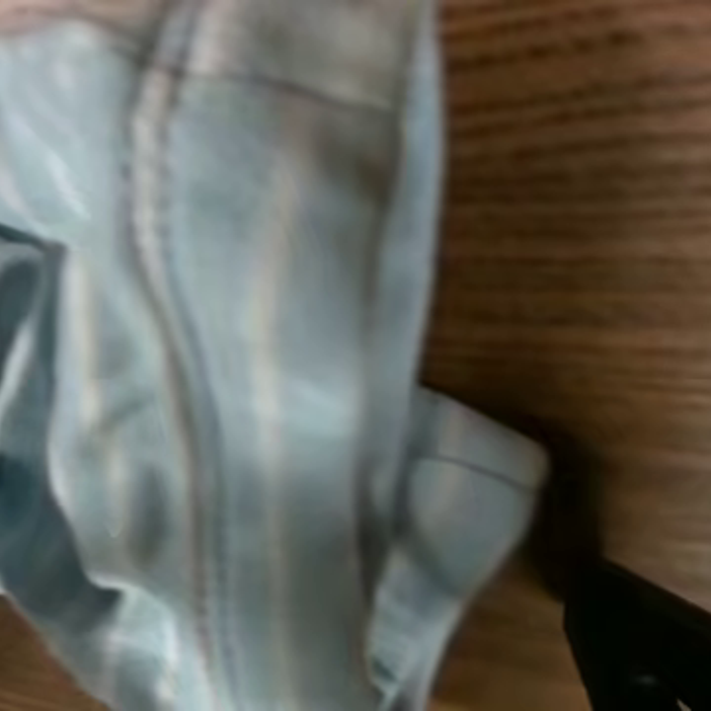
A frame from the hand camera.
1. How much left-right adjustment before the fingers are lined up with the garment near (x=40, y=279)?
Left 35 millimetres.
2. vertical distance from gripper axis to the garment (tool frame)?
Up 41 millimetres.
3. Approach-axis distance from fingertips to the garment, please.
20 millimetres.
